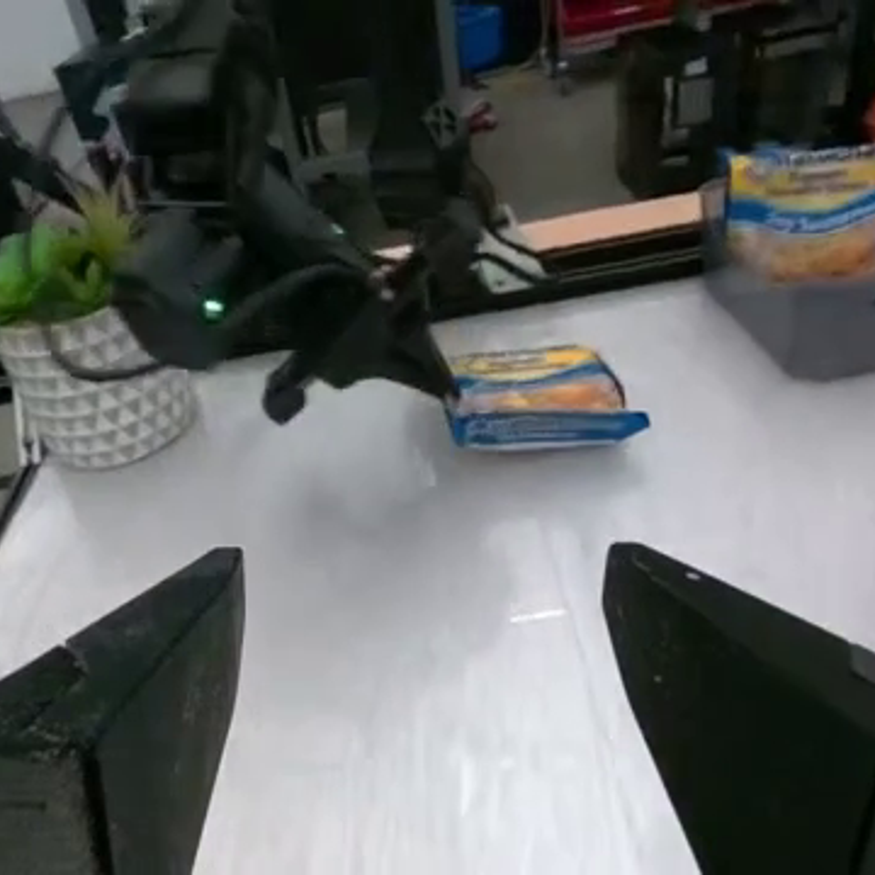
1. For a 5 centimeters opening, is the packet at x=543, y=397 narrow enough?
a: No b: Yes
a
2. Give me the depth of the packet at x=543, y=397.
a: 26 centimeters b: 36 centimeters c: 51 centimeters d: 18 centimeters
c
